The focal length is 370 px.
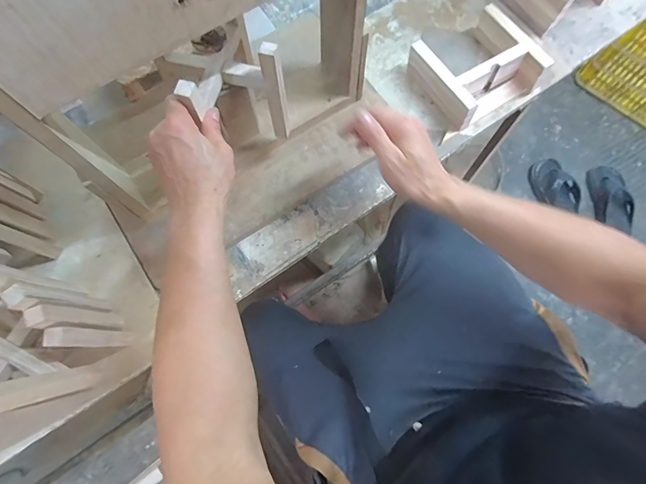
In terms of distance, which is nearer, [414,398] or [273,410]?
[414,398]

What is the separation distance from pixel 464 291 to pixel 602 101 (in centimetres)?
132.0

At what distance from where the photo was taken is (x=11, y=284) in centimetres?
34.6

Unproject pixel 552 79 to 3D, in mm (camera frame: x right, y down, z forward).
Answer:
(397, -282, 641)

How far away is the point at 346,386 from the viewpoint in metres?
0.554

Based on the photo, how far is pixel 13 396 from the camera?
0.319 m

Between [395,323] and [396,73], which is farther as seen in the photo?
[396,73]

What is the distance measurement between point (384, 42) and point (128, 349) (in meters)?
0.649

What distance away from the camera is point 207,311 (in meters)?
0.342

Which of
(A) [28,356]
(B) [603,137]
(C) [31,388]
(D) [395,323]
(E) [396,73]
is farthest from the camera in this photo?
(B) [603,137]

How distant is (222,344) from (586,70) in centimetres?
166.1

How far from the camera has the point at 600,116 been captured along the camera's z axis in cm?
135.3

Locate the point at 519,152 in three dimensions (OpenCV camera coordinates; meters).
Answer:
(0.723, -0.330, 1.365)

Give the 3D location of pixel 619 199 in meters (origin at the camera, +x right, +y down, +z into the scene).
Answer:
(1.009, -0.145, 1.260)

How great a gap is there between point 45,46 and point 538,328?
2.062 feet

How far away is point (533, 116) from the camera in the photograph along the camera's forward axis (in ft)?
4.670

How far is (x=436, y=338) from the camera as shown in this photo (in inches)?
21.88

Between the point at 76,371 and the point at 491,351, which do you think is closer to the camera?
the point at 76,371

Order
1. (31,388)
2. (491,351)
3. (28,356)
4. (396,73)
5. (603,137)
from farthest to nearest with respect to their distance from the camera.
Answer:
(603,137), (396,73), (491,351), (28,356), (31,388)

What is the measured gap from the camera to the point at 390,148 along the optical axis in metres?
0.407

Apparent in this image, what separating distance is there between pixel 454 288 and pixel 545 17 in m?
0.502

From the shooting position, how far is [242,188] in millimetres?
573

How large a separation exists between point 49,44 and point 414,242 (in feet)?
1.671
